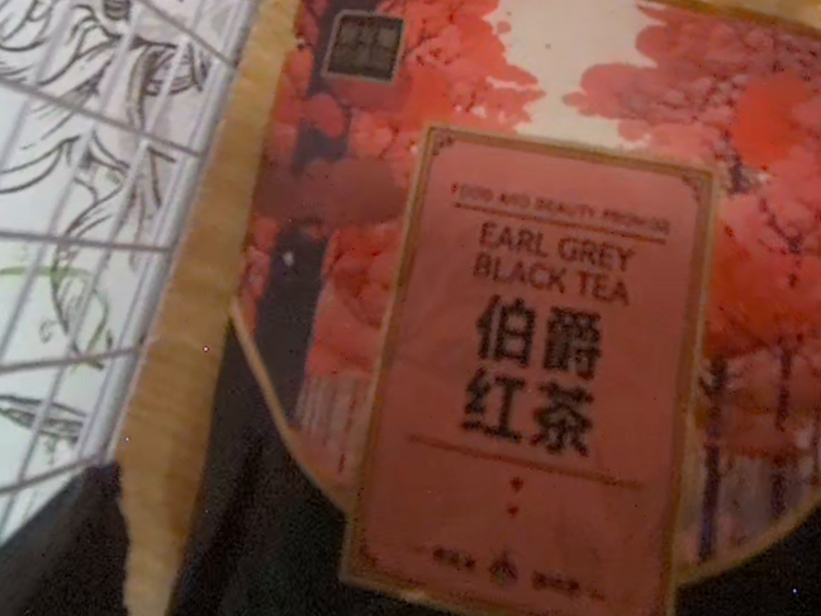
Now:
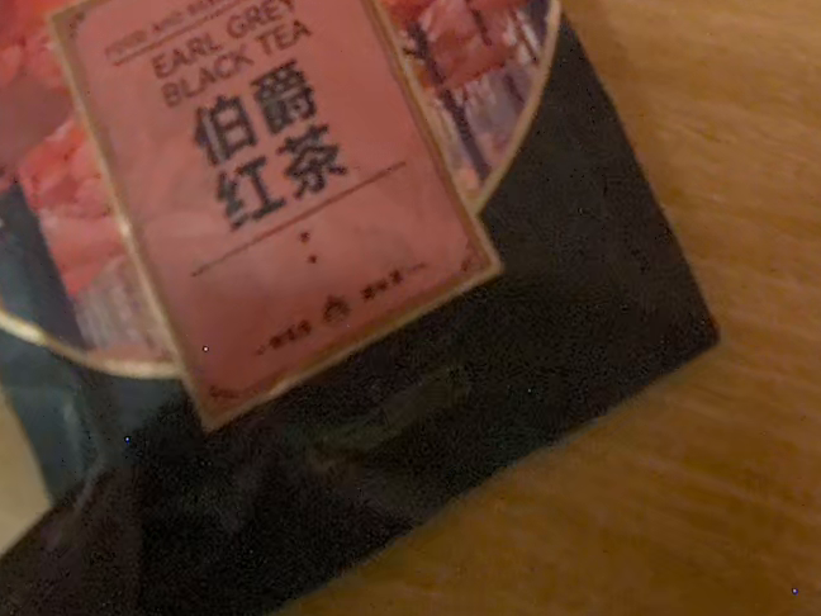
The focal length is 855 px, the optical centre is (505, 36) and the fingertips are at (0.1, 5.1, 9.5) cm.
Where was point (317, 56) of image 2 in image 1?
[620, 327]
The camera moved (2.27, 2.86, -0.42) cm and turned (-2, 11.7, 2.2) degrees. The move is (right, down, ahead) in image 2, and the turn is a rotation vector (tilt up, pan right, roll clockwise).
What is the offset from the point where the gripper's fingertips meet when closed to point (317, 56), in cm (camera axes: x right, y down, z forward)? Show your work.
Match in image 1: (620, 327)
Lens distortion: small
With the camera's turn undone = (620, 327) rotated by (2, -11.7, -2.2) degrees = (455, 291)
Disparity in y = 291 - 56 = 235 px
Pixels from centre = 291 - 36 = 255 px
Depth = (focal length · move down - pixels from centre · move ahead) / disparity = (855 · 2.86 - 255 · (-0.42)) / 235 = (2445.3 - (-107.1)) / 235 = 2552.4 / 235 = 10.9 cm
Right of the camera = (x - centre x) · depth / focal length = (317 - 505) · 10.9 / 855 = -2.4 cm
Down from the camera = (y - centre y) · depth / focal length = (56 - 36) · 10.9 / 855 = 0.3 cm
Offset = (right, down, depth) - fingertips = (-2.4, 0.3, 10.9) - (0.1, 5.1, 9.5) = (-2.5, -4.8, 1.4) cm
Would the fingertips close on that exact spot? no
